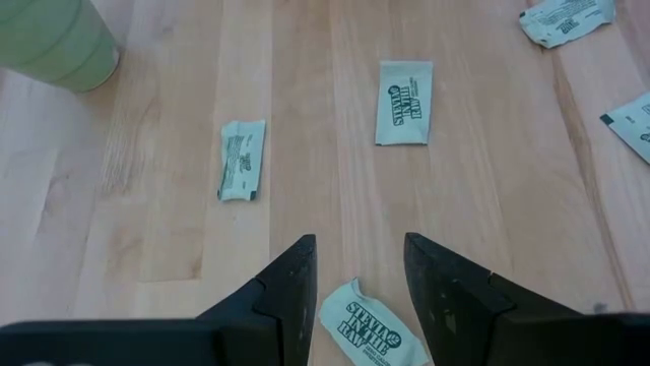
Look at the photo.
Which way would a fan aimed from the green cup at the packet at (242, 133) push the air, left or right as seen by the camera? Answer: right
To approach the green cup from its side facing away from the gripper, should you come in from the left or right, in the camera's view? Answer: left
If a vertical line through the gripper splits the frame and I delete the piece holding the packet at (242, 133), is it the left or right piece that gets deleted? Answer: left
